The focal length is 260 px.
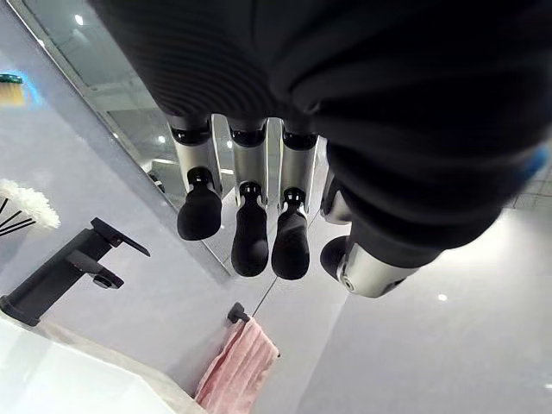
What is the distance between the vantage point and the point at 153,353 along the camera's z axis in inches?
23.74

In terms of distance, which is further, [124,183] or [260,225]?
[124,183]

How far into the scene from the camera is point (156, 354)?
60.9 centimetres

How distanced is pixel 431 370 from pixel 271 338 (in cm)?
71.4

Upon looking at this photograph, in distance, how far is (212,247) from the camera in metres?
0.69

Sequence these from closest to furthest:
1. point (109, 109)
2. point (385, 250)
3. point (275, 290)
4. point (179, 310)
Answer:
point (385, 250), point (109, 109), point (179, 310), point (275, 290)

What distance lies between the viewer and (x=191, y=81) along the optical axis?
7.4 centimetres

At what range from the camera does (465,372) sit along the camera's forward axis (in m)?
1.09

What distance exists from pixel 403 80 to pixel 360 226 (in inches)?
1.70

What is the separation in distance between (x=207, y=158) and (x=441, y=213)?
10.7cm

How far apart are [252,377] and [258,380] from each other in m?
0.04

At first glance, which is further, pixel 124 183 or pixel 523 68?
pixel 124 183

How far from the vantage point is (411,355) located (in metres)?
1.19

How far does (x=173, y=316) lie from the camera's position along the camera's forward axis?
2.067ft

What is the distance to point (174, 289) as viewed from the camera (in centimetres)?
62.0

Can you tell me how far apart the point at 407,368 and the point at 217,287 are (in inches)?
38.79

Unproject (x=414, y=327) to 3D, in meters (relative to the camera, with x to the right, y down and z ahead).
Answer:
(0.639, 0.537, 1.264)

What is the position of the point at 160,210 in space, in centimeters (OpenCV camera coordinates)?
(-25.8, -1.4, 55.1)

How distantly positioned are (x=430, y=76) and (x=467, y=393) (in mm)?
1421

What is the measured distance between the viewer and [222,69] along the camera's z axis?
0.07 m

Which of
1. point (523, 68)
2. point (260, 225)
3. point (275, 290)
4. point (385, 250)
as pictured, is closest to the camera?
point (523, 68)

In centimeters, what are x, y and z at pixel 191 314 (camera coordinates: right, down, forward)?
(-23.4, 25.2, 67.0)

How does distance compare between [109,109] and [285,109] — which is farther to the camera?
[109,109]
